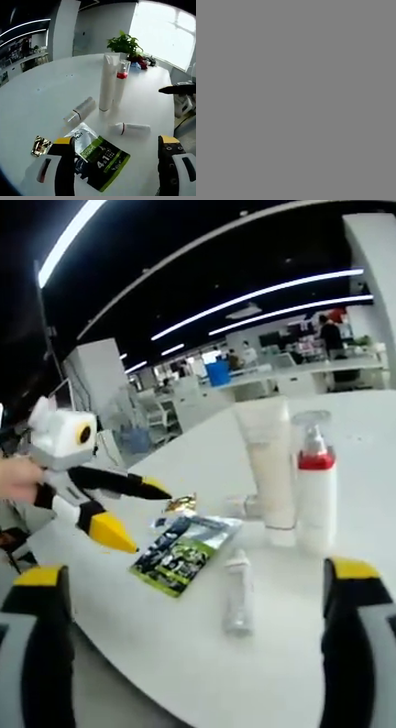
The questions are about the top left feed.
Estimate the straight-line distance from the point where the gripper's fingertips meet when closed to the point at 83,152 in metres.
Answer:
0.105

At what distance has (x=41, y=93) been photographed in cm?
35.2

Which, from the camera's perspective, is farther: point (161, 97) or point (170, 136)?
point (161, 97)

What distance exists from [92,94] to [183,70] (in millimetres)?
2253

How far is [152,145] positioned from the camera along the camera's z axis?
0.180m

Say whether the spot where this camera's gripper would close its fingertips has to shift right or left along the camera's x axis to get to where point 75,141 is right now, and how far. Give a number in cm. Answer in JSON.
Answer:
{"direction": "left", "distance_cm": 8.0}

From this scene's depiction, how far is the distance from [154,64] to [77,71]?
53.83 inches

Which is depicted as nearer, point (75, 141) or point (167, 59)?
point (75, 141)

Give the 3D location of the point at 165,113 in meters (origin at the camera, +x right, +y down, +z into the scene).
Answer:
(0.286, 0.068, 0.283)

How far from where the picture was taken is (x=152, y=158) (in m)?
0.148

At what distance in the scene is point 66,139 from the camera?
0.320ft

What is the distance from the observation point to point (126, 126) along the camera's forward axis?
0.681 feet

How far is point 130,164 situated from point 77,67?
0.681 metres

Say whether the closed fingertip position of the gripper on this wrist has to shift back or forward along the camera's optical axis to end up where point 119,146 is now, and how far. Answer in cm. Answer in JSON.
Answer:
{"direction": "forward", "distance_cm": 6.8}

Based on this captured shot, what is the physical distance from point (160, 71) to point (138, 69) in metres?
0.619

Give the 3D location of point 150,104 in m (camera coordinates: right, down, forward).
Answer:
(0.229, 0.029, 0.329)

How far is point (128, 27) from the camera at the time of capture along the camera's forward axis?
1654 millimetres

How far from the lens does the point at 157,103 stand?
33.8 centimetres

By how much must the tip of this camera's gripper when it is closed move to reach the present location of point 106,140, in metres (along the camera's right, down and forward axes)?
(-0.001, 0.055, 0.083)

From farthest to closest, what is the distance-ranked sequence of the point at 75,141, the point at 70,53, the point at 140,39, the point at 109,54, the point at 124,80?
the point at 70,53 → the point at 140,39 → the point at 124,80 → the point at 75,141 → the point at 109,54

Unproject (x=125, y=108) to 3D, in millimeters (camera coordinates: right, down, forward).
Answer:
(101, 39, 306)

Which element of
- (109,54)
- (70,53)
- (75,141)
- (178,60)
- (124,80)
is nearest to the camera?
(109,54)

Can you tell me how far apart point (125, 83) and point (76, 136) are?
0.203 metres

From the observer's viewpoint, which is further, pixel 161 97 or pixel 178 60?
pixel 178 60

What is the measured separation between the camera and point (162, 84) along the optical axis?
53.6 cm

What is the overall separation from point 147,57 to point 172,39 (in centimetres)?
112.8

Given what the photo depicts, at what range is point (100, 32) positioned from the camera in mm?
2164
